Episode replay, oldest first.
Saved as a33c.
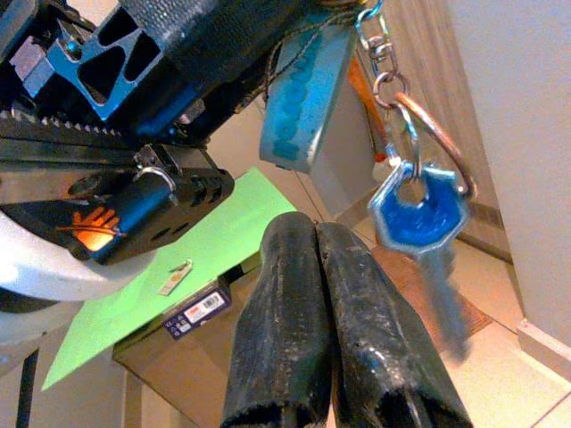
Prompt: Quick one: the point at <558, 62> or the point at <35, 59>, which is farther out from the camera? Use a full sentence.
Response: In this photo, of the point at <35, 59> and the point at <558, 62>, the more distant one is the point at <558, 62>.

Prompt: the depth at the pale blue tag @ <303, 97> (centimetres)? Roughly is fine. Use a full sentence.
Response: The distance from the camera to the pale blue tag @ <303, 97> is 9 centimetres.

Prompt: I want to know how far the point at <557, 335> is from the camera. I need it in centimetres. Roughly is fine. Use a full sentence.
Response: The distance between the lens and the point at <557, 335> is 73 centimetres.

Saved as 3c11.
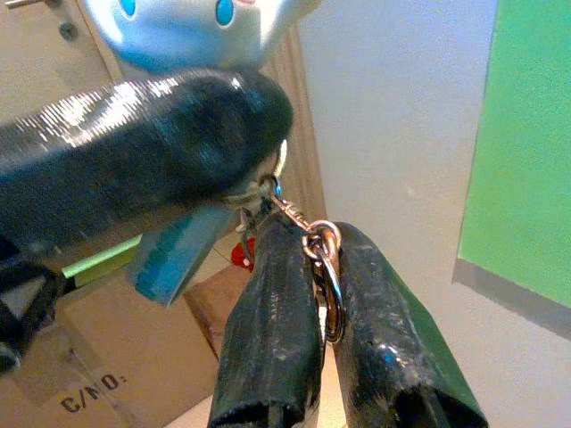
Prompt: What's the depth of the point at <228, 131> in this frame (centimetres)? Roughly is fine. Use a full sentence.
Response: The range from the camera to the point at <228, 131> is 7 centimetres.

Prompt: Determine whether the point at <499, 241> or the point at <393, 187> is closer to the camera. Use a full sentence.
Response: The point at <499, 241> and the point at <393, 187> differ in depth, and the closer of them is the point at <499, 241>.

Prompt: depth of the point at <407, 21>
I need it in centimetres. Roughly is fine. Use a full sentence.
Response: The camera sees the point at <407, 21> at a depth of 35 centimetres.

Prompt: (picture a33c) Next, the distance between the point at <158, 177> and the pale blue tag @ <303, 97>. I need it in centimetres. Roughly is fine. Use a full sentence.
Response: The segment joining the point at <158, 177> and the pale blue tag @ <303, 97> has a length of 4 centimetres.

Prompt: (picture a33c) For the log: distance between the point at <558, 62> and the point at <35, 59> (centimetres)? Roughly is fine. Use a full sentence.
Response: From the point at <558, 62> to the point at <35, 59> it is 47 centimetres.

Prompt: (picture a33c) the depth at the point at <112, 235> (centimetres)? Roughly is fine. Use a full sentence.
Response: The camera sees the point at <112, 235> at a depth of 9 centimetres.

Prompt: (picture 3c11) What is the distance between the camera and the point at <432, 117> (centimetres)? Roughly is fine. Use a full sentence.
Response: The image puts the point at <432, 117> at a depth of 38 centimetres.

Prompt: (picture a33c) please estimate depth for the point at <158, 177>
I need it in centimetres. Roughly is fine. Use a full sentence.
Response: The camera sees the point at <158, 177> at a depth of 8 centimetres.

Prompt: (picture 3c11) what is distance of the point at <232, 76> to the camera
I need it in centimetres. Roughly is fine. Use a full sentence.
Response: Relative to the camera, the point at <232, 76> sits at a depth of 7 centimetres.

